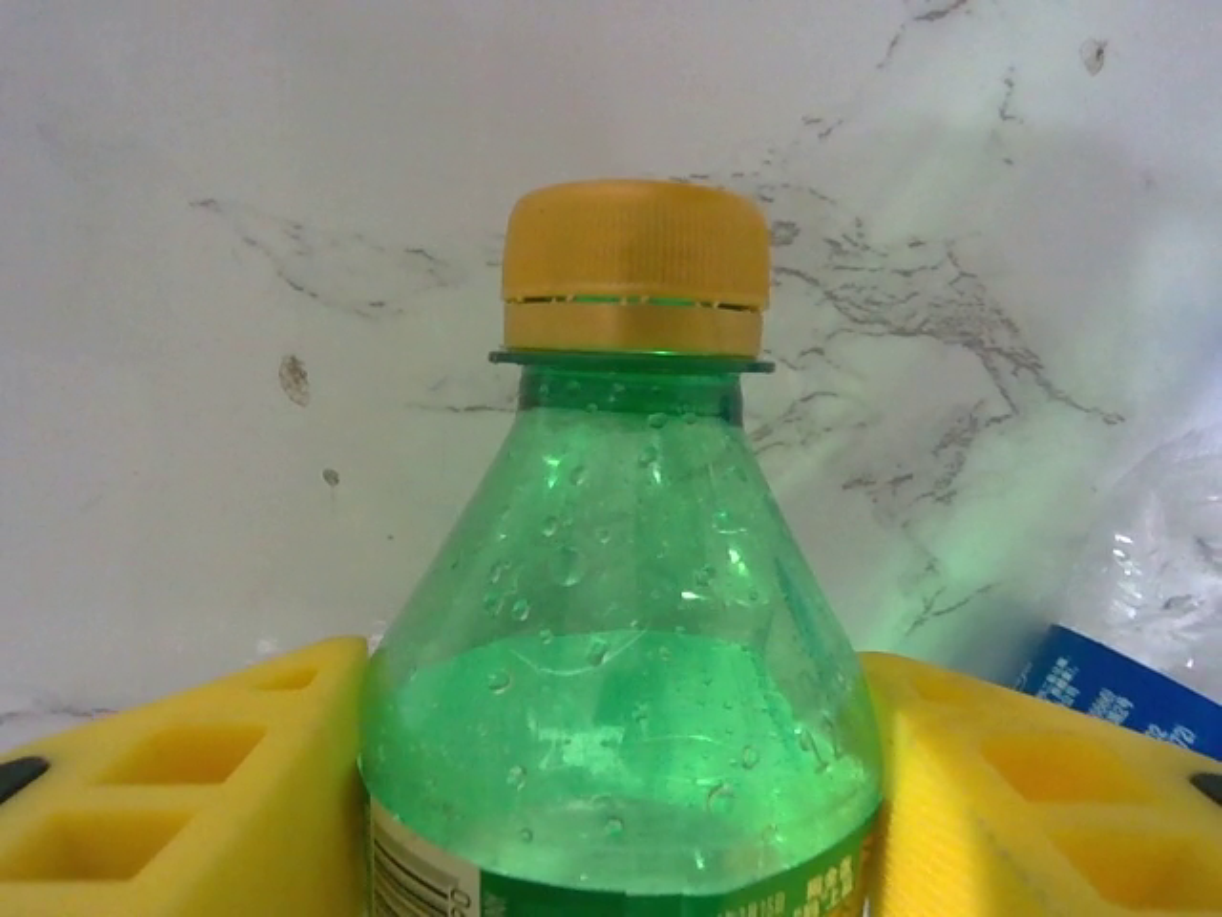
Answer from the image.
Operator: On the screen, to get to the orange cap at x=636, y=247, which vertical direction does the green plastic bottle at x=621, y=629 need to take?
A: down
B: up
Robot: B
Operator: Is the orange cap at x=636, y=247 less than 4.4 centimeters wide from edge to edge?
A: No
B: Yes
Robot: B
